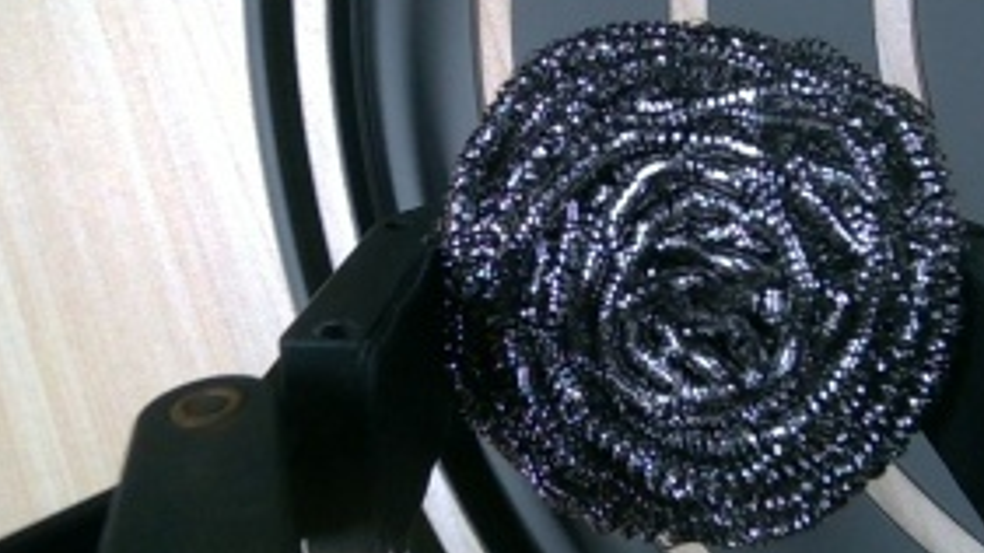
Could you tell me the width of the round steel-wool scourer (millimeters)? Return JSON. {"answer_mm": 45}
How far does the round steel-wool scourer lie from the point of view of this shot (millimeters)? Return JSON. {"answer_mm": 64}
